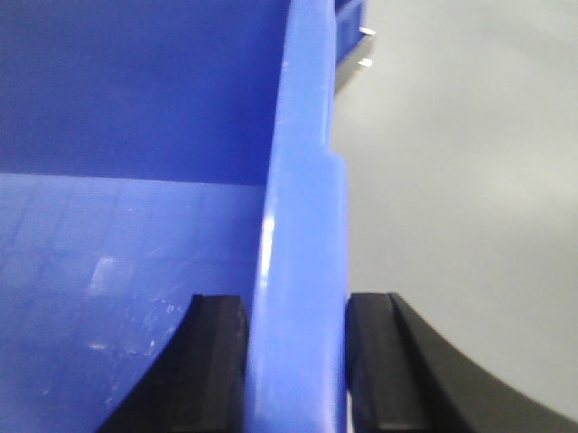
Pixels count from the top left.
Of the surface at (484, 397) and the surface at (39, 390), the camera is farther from the surface at (39, 390).
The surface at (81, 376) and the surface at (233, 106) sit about 17.1 cm from each other.
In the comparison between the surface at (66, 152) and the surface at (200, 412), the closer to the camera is the surface at (200, 412).
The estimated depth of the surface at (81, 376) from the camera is 25.0 cm.
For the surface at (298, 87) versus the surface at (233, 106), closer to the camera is the surface at (298, 87).
